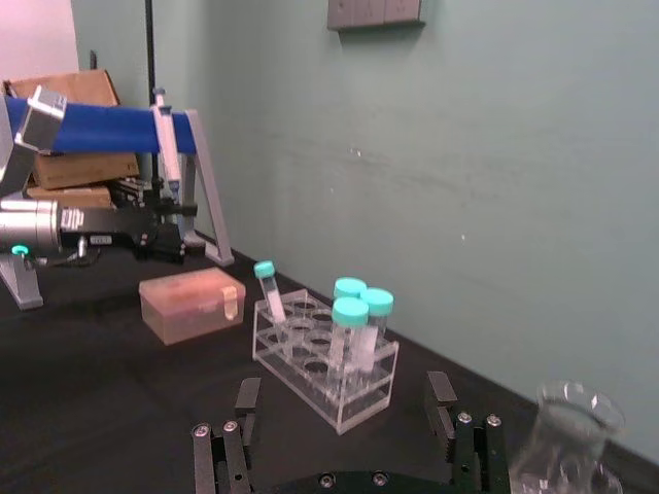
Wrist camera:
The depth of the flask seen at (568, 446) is 8.4 in.
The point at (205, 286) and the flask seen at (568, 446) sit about 17.5 in from each other.
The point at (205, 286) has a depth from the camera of 21.4 in.
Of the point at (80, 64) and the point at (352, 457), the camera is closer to the point at (352, 457).
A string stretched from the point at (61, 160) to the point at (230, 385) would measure 69.0 in.
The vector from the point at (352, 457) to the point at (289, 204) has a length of 38.0 in.
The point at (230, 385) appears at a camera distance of 17.2 in.
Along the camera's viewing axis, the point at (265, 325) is 21.7 in out.
